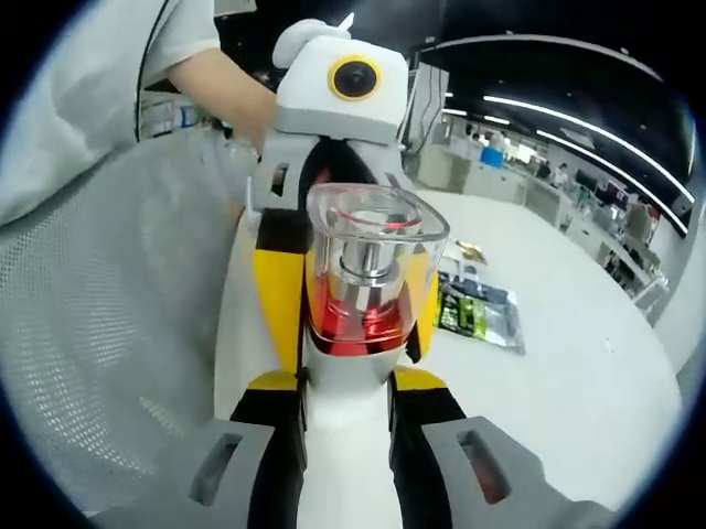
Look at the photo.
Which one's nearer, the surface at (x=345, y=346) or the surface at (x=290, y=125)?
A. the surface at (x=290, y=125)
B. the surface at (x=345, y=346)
B
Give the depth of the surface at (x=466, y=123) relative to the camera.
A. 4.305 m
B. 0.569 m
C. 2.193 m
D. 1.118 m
A
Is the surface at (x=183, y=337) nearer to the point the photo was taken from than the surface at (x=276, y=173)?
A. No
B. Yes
A
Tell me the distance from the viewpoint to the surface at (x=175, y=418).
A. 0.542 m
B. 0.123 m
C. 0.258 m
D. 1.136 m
B
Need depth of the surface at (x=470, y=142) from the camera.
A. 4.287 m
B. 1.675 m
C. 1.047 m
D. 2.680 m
D
